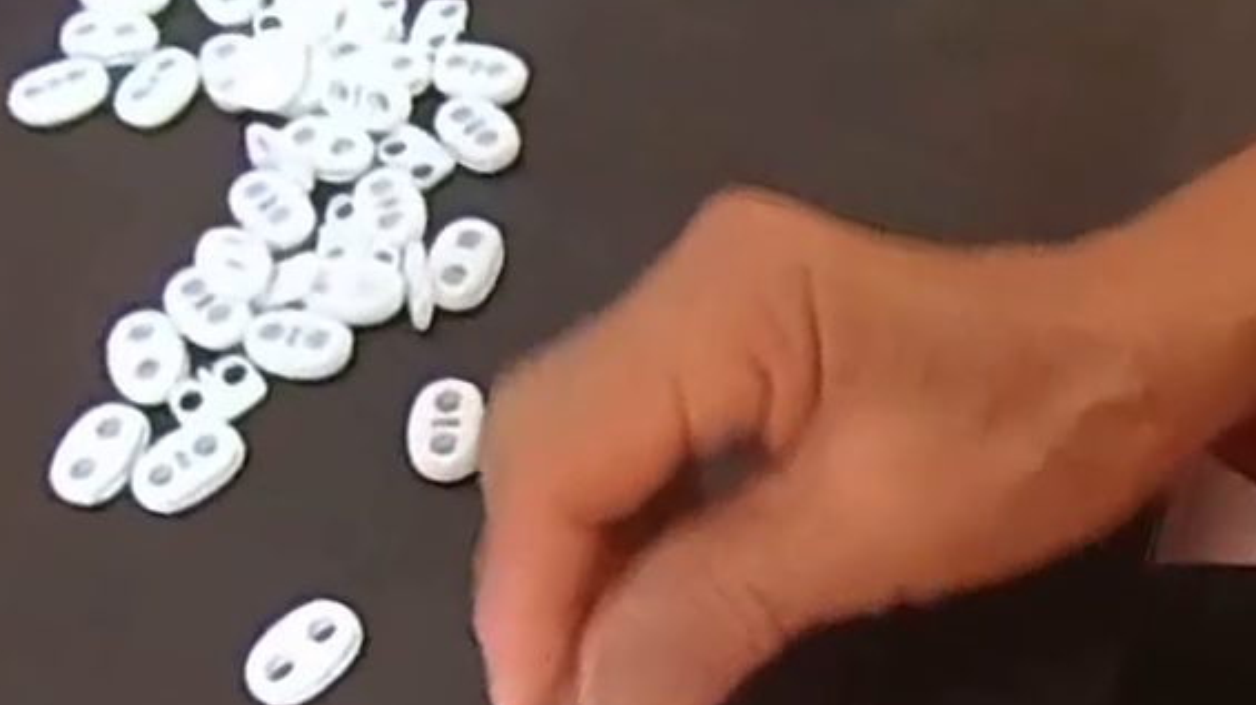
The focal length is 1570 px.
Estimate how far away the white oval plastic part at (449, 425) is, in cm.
32.0
